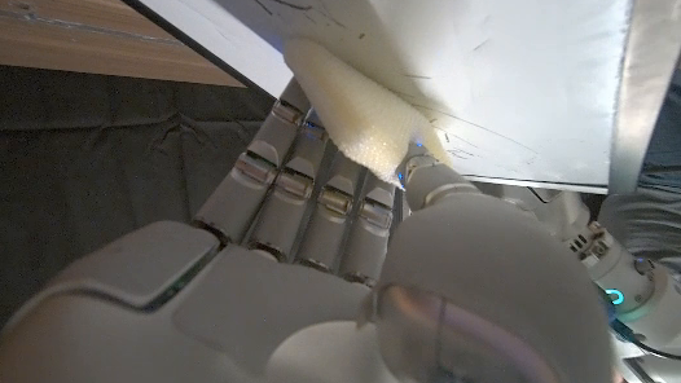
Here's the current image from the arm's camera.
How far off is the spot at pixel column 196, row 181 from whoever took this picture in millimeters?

about 628mm

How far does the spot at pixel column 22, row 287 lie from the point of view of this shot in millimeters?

about 440mm

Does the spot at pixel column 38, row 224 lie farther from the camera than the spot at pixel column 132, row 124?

no

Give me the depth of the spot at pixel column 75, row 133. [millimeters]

about 474mm

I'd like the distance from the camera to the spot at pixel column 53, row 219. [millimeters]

about 460mm

